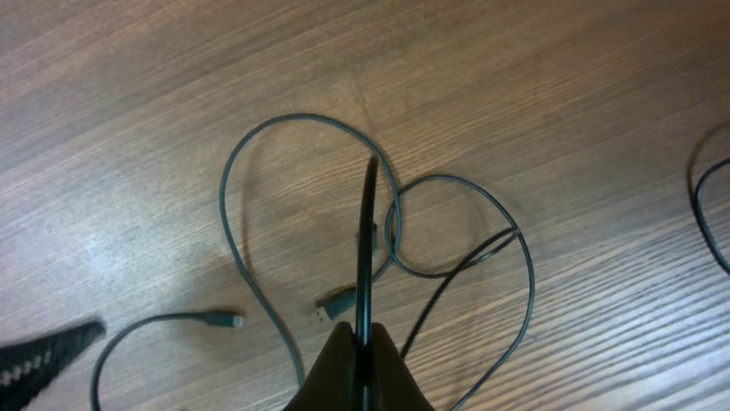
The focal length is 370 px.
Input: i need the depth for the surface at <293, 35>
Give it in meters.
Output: 0.31
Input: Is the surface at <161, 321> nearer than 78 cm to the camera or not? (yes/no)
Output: yes
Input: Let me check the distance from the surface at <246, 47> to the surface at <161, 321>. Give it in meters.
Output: 0.24
